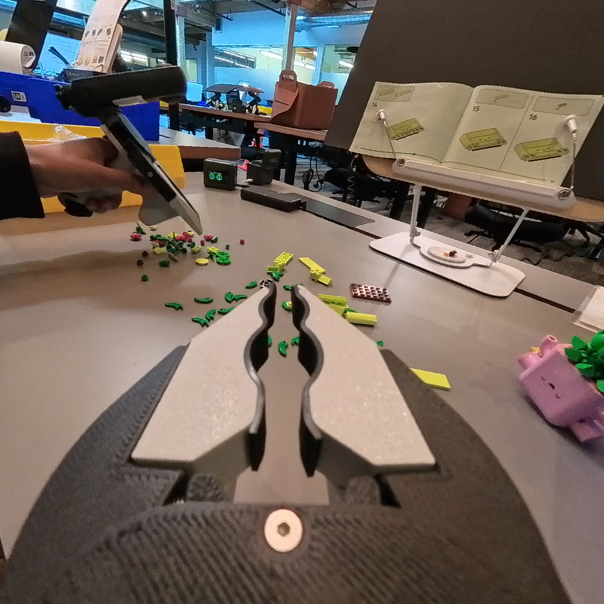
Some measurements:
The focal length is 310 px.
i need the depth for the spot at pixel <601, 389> about 220 millimetres
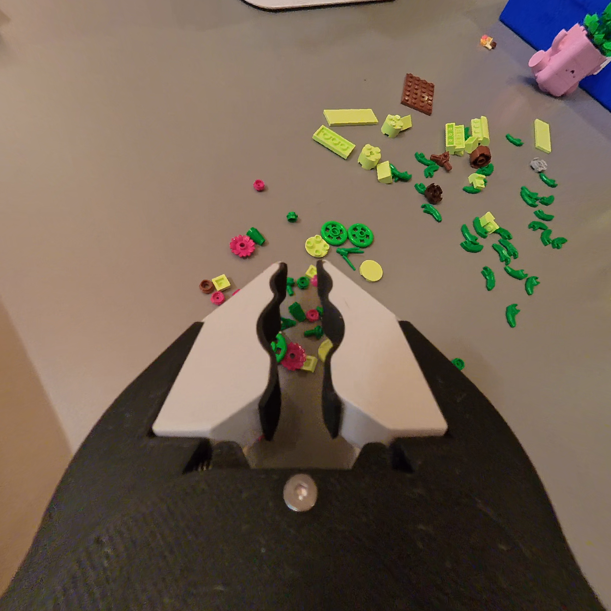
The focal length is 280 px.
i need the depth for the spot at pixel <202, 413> about 68 millimetres
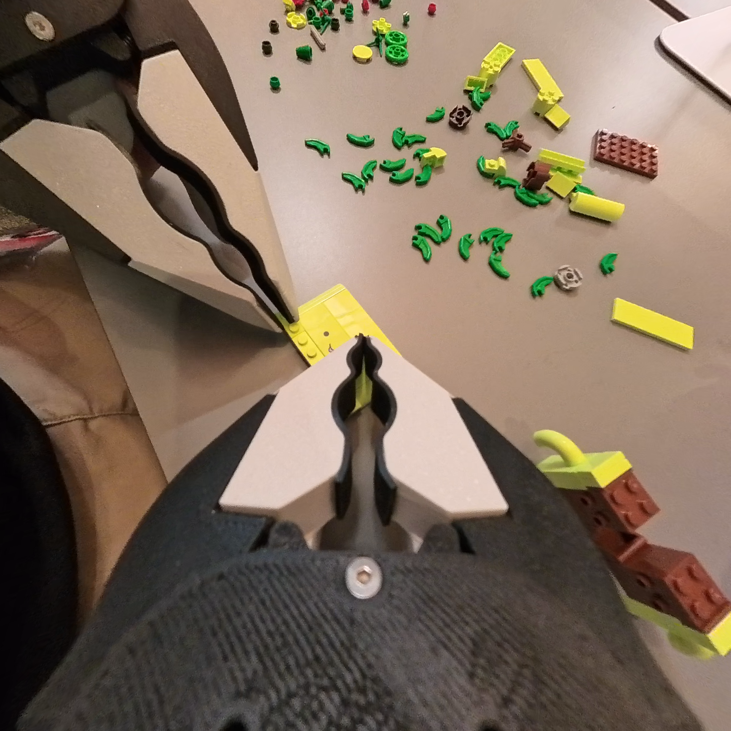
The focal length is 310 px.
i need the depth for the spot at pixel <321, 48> about 245 millimetres
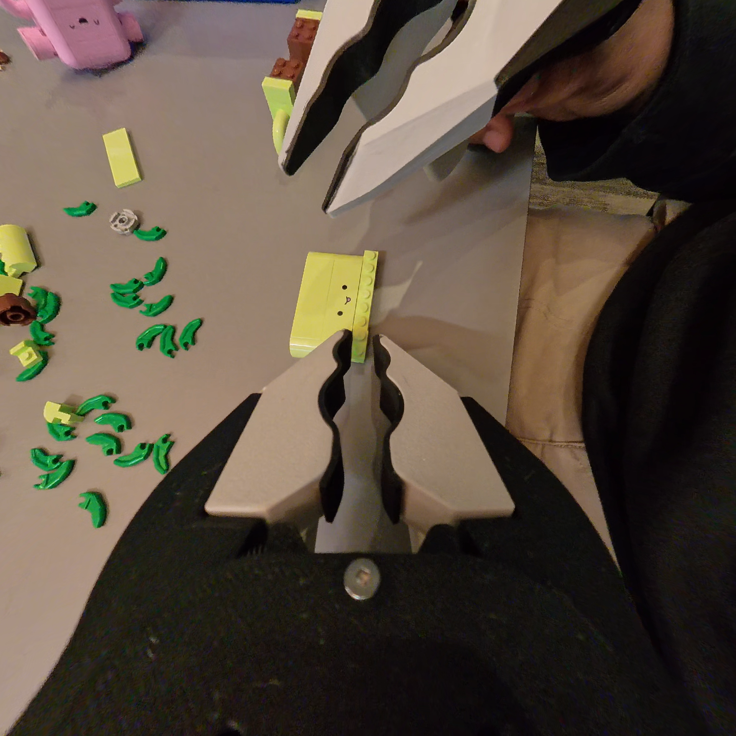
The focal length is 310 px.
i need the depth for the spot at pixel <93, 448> about 160 millimetres
